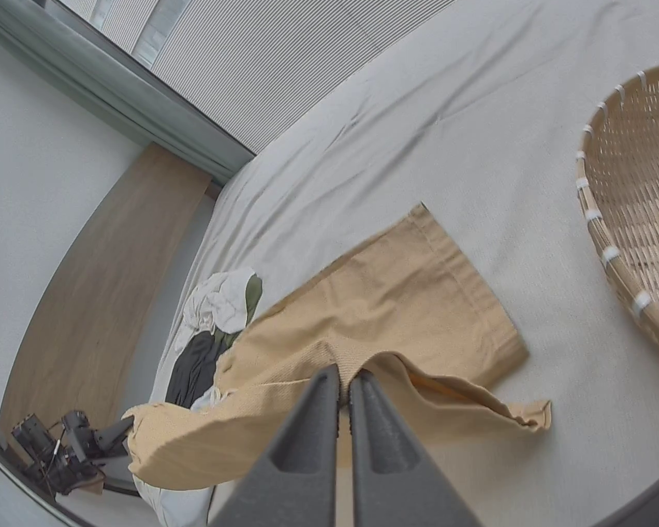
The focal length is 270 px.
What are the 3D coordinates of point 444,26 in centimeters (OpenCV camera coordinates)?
(32.8, -67.0, 54.5)

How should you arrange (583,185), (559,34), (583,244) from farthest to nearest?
(559,34) > (583,244) > (583,185)

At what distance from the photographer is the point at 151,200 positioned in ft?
3.588

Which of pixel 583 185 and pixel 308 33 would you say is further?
pixel 308 33

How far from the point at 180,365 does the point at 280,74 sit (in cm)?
116.8

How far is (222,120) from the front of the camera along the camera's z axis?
3.956 ft

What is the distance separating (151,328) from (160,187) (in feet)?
2.174

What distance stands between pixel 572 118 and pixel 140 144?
1673mm

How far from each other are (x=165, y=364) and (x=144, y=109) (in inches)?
43.60

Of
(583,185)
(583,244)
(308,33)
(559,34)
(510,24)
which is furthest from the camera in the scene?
(308,33)

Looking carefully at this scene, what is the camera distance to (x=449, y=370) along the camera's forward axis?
0.228 m

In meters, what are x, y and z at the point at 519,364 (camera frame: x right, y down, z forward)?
(0.159, 0.091, 0.192)

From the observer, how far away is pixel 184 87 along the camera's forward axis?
1055 mm

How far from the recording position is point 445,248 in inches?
11.46

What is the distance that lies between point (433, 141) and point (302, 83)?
0.930 meters

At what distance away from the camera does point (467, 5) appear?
0.515m

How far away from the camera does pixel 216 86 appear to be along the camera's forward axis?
3.462ft

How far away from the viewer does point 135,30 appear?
2.605ft

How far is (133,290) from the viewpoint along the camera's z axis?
92.8 centimetres

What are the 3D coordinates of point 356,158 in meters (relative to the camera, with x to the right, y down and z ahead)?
(0.056, -0.219, 0.531)

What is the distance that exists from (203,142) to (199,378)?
1111 millimetres

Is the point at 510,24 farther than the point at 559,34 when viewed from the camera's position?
Yes

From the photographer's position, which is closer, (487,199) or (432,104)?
(487,199)
